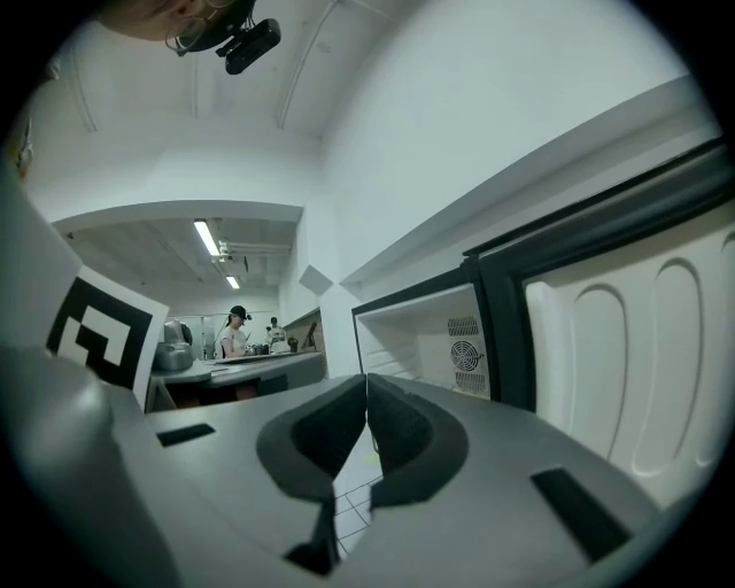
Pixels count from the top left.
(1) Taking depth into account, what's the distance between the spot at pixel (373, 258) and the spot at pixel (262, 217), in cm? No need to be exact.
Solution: 104cm.
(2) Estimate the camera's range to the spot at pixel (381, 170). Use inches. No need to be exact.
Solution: 26in.
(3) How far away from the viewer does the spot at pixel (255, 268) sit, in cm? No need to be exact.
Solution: 402cm.
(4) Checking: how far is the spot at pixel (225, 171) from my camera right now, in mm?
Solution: 899mm.
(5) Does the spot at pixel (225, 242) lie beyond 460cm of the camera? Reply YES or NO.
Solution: NO.
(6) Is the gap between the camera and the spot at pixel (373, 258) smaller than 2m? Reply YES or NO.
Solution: YES.
